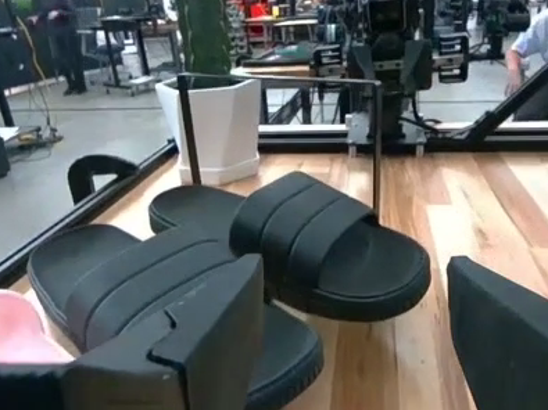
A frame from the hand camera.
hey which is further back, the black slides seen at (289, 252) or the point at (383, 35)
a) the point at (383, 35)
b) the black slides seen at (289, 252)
a) the point at (383, 35)
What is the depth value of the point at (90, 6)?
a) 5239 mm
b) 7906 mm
a) 5239 mm
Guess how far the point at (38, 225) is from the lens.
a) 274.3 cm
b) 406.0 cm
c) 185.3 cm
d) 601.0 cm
a) 274.3 cm
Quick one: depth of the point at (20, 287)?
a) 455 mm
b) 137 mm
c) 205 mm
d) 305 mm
a) 455 mm
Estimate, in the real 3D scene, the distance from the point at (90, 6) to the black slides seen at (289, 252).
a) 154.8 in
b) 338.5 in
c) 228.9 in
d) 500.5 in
c) 228.9 in
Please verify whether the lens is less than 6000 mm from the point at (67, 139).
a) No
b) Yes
b) Yes
